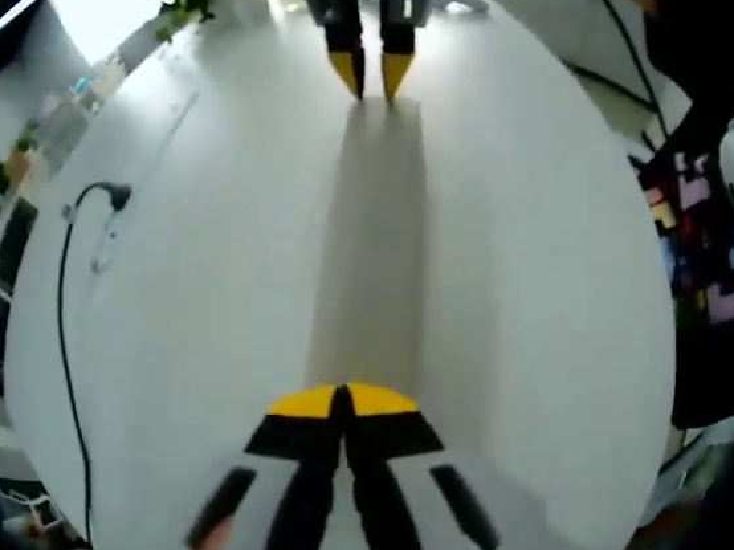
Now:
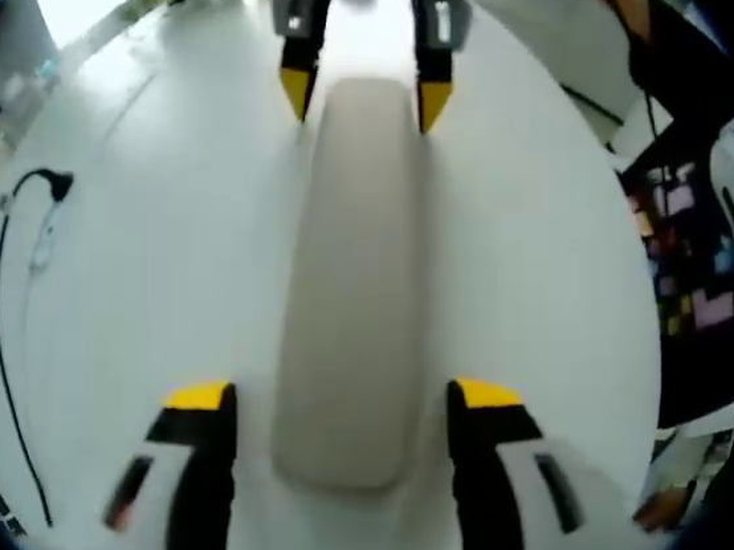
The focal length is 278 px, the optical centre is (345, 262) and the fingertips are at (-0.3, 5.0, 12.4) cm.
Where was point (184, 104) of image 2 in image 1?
[228, 119]
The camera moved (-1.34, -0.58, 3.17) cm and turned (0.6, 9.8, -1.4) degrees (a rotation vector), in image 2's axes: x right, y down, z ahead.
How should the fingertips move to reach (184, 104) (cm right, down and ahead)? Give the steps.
Same point in image 1: (228, 119)
Lens distortion: too large to triangulate
Depth ≈ 20.4 cm
Right of the camera ≈ -15.5 cm
Down from the camera ≈ -15.4 cm
From the fingertips = (right, down, depth) - fingertips = (-15.5, -15.4, 20.4) - (-0.3, 5.0, 12.4) = (-15.2, -20.4, 8.0) cm
Would the fingertips close on that exact spot? no
